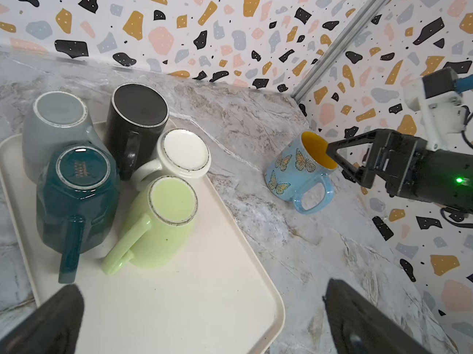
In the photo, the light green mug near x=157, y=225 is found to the left of the gripper.
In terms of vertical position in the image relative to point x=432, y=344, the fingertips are further up.
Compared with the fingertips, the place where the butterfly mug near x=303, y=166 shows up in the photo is higher.
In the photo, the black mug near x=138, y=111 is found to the left of the gripper.
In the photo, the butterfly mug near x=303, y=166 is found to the right of the gripper.
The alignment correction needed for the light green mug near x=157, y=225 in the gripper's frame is 5 cm to the left and 8 cm down.
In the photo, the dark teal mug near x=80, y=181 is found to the left of the gripper.
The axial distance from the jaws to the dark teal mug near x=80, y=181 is 13 cm.
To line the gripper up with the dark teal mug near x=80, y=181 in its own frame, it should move 11 cm to the left and 3 cm down.
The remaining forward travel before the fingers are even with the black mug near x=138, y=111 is 25 cm.
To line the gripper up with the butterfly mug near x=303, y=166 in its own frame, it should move 17 cm to the right and 12 cm down.
